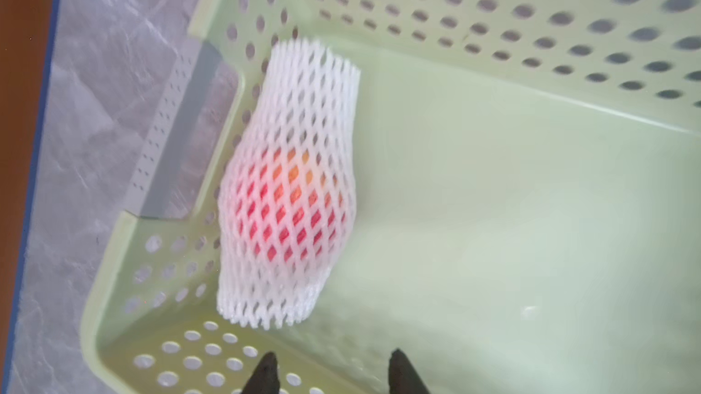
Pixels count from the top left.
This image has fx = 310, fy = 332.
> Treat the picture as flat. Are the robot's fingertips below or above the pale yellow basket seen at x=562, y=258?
below
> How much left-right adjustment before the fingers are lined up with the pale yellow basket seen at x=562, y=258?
right: 0.121 m
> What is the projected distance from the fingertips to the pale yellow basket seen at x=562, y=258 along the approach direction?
about 0.068 m
